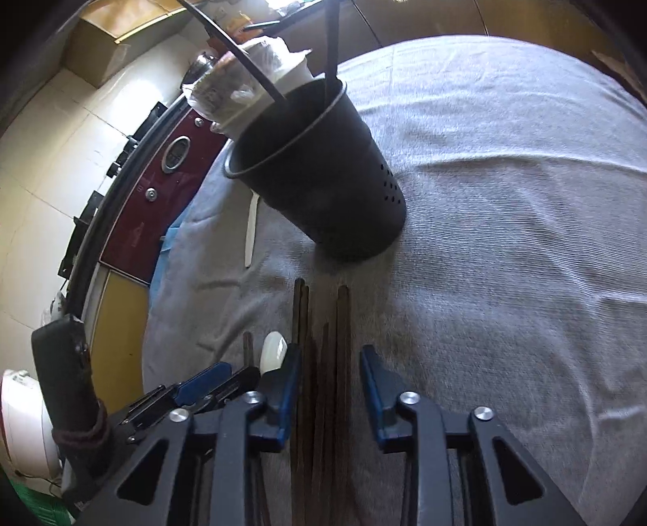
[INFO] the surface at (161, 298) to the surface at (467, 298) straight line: 0.422 meters
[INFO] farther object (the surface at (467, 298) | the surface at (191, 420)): The surface at (467, 298)
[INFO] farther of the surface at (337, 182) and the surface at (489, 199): The surface at (489, 199)
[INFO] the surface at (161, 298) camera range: 0.348 meters
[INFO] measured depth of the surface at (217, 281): 0.265 meters
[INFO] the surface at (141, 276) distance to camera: 0.394 meters
